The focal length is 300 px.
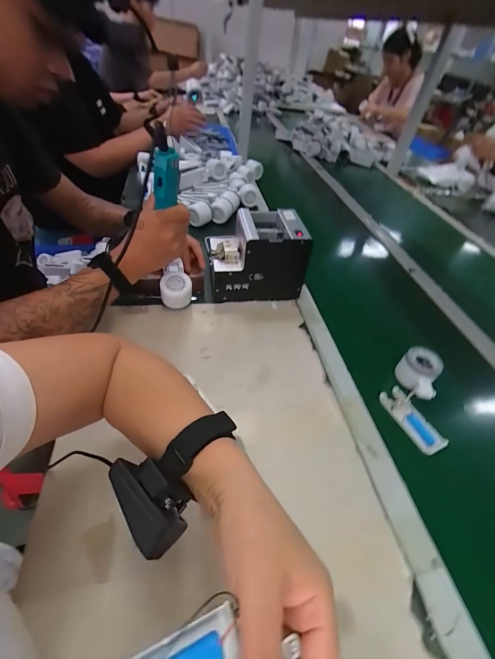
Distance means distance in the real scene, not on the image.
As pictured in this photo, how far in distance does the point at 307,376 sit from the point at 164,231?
1.066 feet

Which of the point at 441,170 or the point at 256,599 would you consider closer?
the point at 256,599

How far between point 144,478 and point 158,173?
15.19 inches

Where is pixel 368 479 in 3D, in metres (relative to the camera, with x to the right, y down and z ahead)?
(0.159, 0.197, 0.395)

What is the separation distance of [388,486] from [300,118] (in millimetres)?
2107

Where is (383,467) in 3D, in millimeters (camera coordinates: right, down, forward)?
(186, 189, 414)

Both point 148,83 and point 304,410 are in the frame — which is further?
point 148,83

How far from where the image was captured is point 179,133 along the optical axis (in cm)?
109.1

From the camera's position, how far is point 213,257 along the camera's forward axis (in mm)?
598

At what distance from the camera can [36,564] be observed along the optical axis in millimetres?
304

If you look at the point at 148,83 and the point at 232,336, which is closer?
the point at 232,336

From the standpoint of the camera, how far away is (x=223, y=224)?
81.8 cm

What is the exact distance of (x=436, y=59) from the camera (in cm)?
99.2

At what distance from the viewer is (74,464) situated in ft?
1.235

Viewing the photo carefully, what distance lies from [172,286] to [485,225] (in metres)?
1.161

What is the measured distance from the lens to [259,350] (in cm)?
53.9

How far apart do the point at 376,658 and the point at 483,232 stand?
129.3cm

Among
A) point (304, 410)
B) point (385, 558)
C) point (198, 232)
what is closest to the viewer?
point (385, 558)

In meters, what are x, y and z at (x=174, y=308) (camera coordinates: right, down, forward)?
(-0.142, -0.042, 0.587)

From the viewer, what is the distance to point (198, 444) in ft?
0.771

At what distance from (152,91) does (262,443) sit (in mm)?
1591

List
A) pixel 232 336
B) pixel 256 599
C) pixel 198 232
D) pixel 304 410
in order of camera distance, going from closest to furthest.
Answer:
pixel 256 599, pixel 304 410, pixel 232 336, pixel 198 232

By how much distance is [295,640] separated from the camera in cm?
17.5
